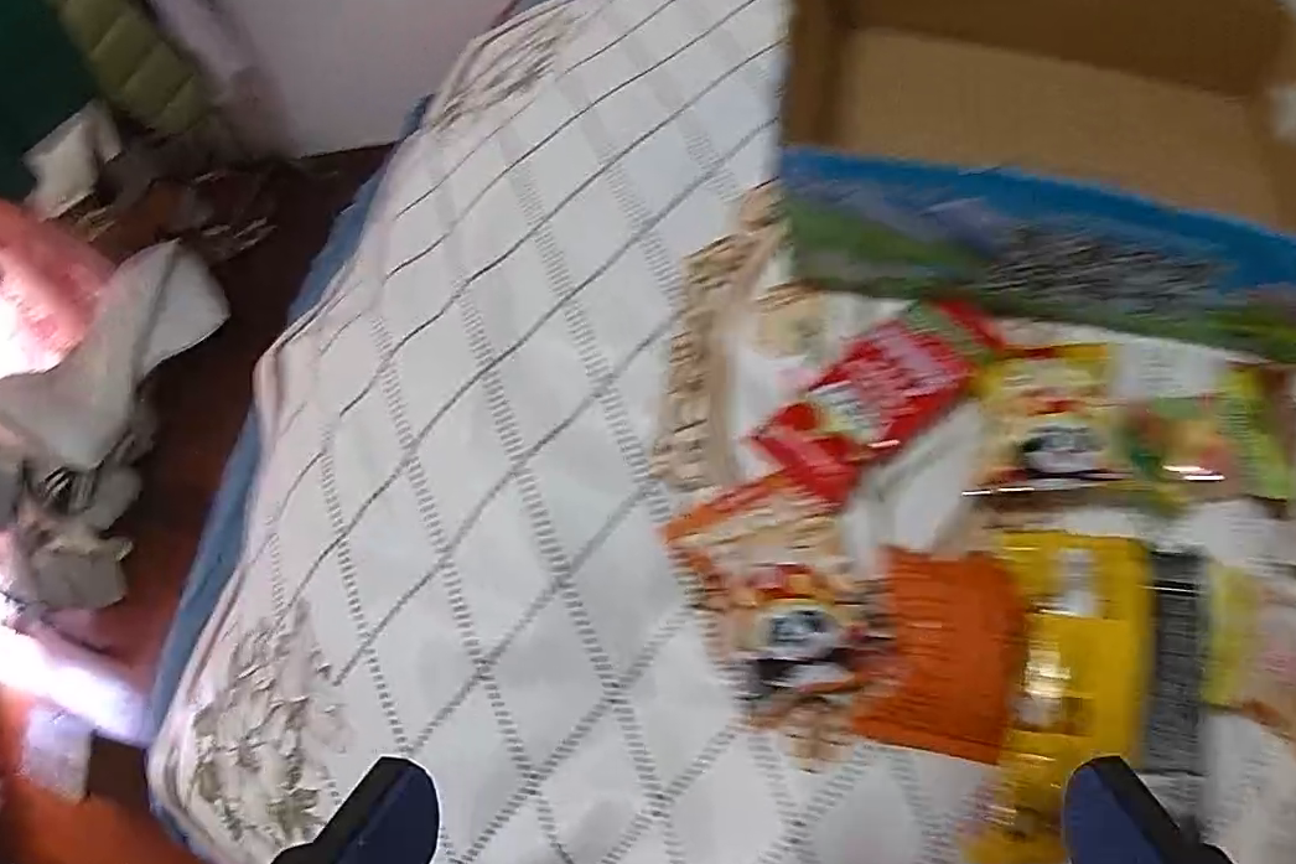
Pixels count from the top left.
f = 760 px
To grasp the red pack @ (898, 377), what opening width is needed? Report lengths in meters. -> 0.053 m.
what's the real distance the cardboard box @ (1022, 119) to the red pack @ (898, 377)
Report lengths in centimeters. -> 20.0 cm.
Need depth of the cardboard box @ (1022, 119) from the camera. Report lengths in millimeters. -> 382 mm.
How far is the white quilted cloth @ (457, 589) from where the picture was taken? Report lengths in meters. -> 0.333 m.
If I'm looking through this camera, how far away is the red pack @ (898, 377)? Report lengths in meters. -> 0.344 m.
